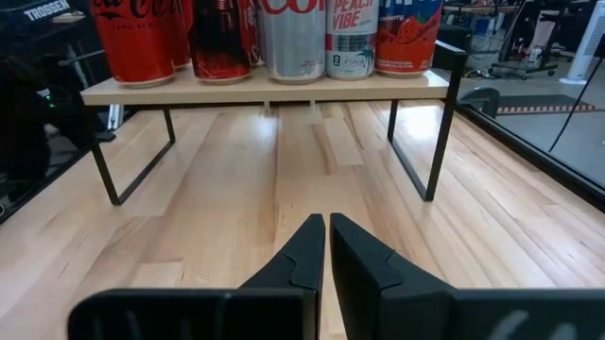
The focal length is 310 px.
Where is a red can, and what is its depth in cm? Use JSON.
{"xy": [129, 19], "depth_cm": 30.3}
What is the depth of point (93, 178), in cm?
45.4
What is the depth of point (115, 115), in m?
0.644
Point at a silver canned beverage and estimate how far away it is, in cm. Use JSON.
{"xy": [293, 22], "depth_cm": 30.1}
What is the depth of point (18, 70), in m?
0.654
